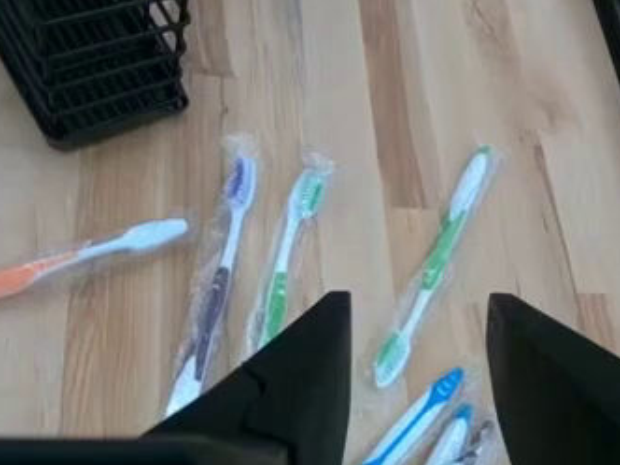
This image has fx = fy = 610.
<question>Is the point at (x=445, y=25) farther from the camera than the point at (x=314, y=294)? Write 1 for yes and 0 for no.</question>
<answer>1</answer>
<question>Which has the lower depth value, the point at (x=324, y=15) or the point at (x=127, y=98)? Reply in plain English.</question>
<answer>The point at (x=127, y=98) is the nearer one.</answer>
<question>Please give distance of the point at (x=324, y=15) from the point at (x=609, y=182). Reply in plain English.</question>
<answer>The distance is about 9.6 inches.</answer>
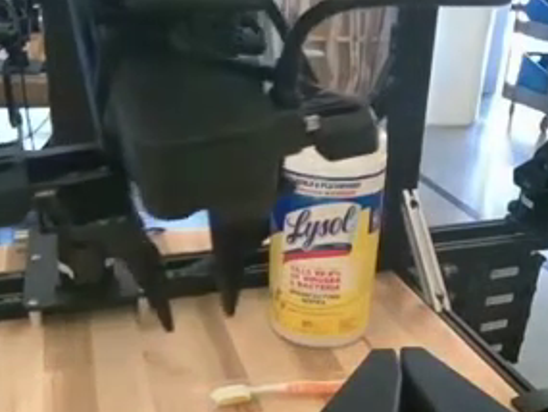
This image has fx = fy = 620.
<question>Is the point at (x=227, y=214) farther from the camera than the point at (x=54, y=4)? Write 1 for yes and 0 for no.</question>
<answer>0</answer>
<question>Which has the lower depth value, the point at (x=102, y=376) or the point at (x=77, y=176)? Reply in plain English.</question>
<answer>The point at (x=77, y=176) is the nearer one.</answer>
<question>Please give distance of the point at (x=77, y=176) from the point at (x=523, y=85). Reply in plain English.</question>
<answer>The distance is about 194.2 inches.</answer>
